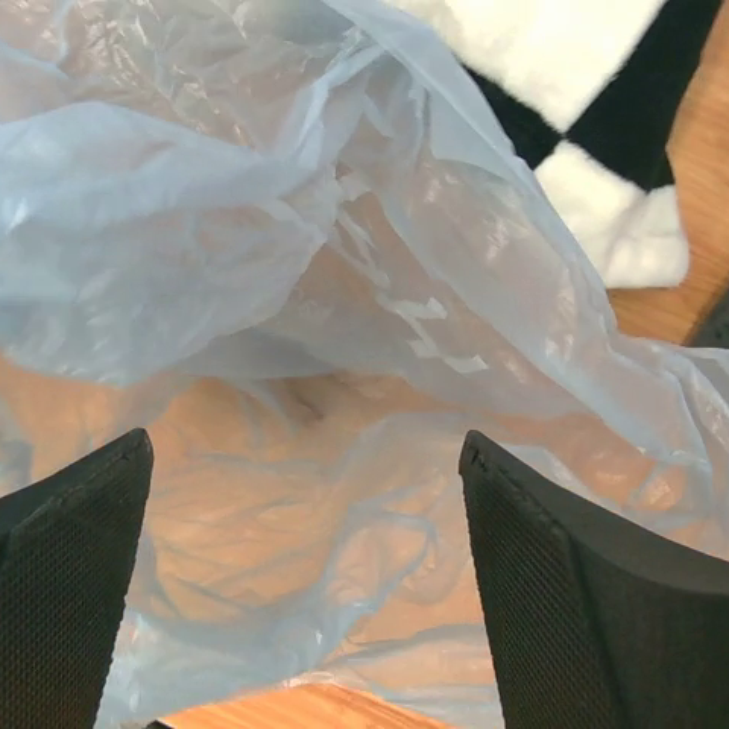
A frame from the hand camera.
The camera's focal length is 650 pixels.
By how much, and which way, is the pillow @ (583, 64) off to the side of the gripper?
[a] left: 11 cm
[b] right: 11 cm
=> b
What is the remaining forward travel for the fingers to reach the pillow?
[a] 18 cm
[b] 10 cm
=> a
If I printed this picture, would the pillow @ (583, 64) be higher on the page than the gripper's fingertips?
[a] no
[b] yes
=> b
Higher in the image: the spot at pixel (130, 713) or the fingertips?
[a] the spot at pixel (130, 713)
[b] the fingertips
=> b
